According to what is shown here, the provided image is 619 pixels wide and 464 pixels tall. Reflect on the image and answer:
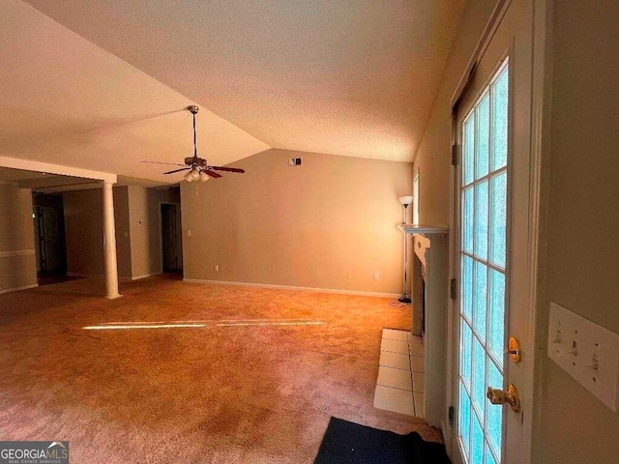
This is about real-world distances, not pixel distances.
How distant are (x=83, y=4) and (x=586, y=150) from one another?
251cm

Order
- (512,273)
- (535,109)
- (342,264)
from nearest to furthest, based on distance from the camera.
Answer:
(535,109), (512,273), (342,264)

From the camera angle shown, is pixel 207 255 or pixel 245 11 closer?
pixel 245 11

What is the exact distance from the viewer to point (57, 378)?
2.47 metres

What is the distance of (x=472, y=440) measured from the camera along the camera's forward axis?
4.17ft

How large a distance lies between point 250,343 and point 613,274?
328 cm

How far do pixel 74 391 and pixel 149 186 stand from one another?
18.4 feet

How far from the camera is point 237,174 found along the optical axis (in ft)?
19.6

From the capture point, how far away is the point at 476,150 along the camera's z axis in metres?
1.20

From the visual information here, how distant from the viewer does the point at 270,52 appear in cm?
194

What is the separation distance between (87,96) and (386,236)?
4639 millimetres

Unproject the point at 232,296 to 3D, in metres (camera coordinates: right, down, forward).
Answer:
(-1.47, 1.23, 5.27)

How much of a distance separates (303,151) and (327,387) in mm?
4292

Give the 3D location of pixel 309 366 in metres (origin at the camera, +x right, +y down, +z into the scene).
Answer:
(0.00, 1.33, 2.71)

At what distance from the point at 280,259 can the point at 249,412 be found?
387 centimetres

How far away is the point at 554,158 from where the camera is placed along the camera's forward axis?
22.6 inches

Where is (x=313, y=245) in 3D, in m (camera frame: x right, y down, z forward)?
(0.09, 0.27, 5.62)

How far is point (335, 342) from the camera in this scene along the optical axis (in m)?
3.25

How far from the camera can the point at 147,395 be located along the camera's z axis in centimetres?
223

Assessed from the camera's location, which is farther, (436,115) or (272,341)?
(272,341)

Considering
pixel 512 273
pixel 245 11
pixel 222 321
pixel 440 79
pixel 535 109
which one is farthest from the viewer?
pixel 222 321

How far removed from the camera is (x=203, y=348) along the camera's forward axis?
10.1ft
